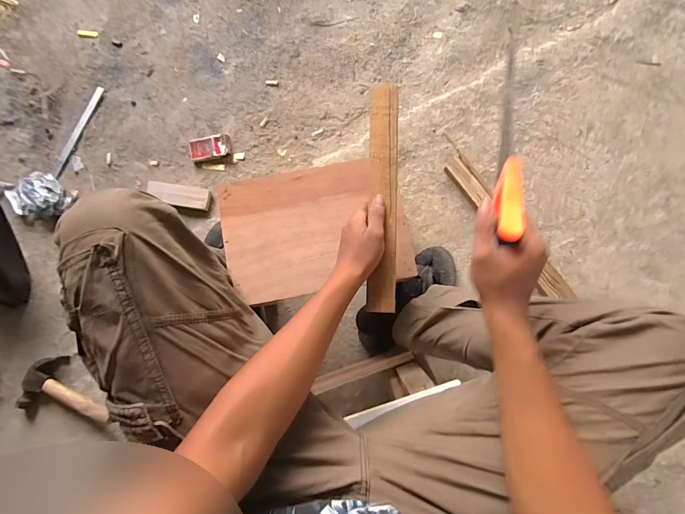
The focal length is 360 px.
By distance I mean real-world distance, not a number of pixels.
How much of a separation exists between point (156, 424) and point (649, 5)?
1.29m

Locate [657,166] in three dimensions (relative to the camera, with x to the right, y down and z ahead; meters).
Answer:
(0.708, -0.205, 0.821)

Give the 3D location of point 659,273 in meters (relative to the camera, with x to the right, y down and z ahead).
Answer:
(0.681, 0.034, 0.791)

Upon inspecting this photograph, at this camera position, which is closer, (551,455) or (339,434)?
(551,455)

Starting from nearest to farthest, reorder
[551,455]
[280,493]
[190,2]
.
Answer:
[551,455], [280,493], [190,2]

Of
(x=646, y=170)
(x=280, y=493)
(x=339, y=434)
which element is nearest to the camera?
(x=280, y=493)

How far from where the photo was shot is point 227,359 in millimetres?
397

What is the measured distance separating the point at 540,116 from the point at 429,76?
0.920 feet

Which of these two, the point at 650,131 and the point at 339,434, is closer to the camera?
the point at 339,434

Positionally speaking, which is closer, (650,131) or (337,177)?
(337,177)

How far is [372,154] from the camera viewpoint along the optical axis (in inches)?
20.97

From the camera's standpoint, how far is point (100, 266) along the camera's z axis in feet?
1.07

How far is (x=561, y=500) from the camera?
0.33 metres

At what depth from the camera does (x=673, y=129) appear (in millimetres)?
822

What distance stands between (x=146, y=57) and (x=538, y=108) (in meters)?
1.01

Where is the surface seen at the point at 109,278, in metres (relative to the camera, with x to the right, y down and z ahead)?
(-0.214, 0.020, 0.327)

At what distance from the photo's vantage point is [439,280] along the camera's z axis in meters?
0.79

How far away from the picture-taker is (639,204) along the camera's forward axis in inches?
32.01

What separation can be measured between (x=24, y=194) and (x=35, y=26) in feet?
1.77

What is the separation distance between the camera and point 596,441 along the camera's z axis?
399mm

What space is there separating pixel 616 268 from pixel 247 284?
782 mm

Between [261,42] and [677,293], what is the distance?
3.747 ft

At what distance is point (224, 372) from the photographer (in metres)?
0.39
